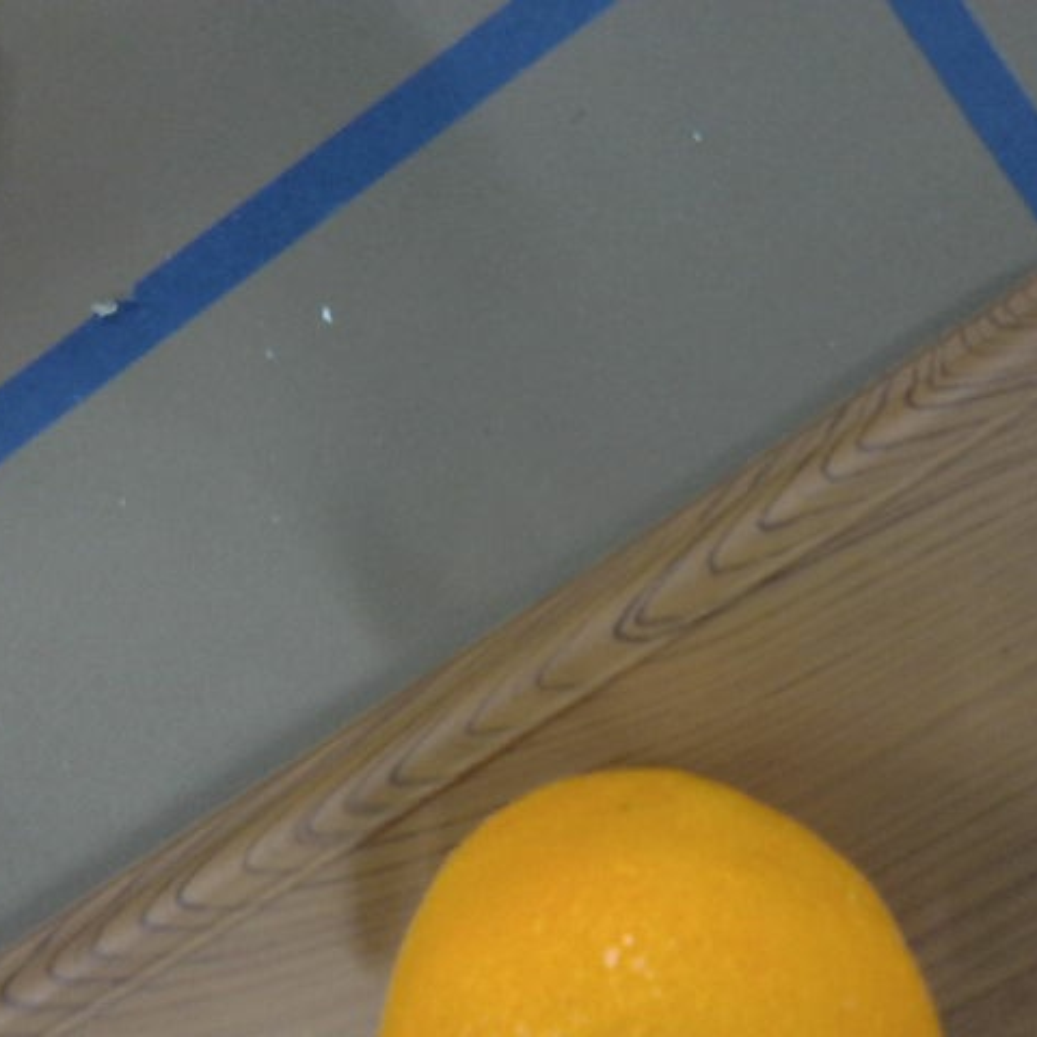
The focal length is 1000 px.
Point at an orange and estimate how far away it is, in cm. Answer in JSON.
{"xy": [640, 901], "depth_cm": 11.2}
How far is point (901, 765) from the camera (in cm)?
15.6
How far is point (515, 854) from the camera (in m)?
0.126
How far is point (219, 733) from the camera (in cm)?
17.0
